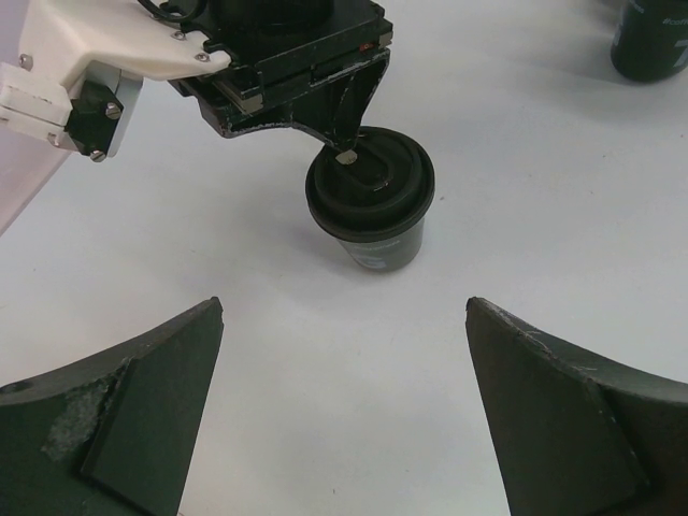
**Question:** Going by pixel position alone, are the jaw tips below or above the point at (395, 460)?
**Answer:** above

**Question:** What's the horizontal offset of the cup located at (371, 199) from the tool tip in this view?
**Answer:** right: 0.018 meters

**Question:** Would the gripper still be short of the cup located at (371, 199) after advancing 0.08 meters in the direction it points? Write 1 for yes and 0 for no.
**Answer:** 1

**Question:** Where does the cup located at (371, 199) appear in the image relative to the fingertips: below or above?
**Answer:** above

